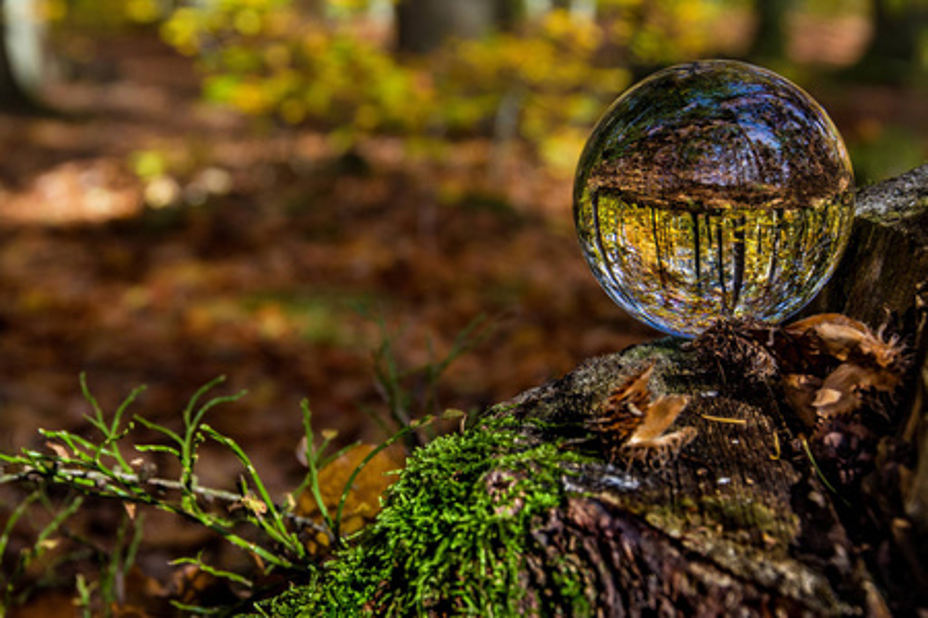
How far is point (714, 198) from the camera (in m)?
0.351
